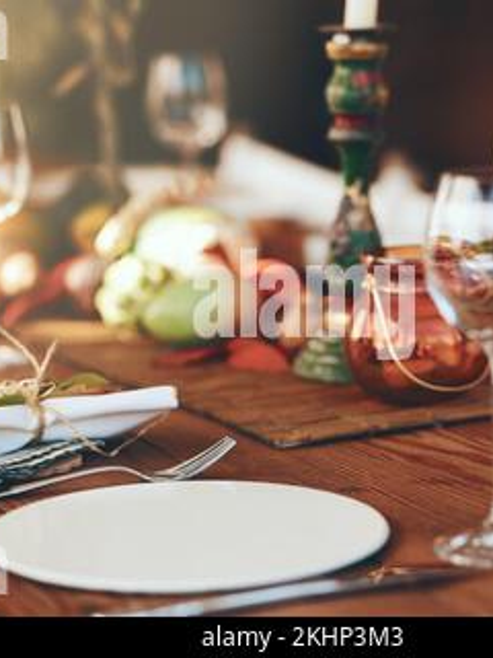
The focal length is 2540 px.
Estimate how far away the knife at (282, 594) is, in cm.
122.5
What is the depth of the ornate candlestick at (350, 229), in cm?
171.2
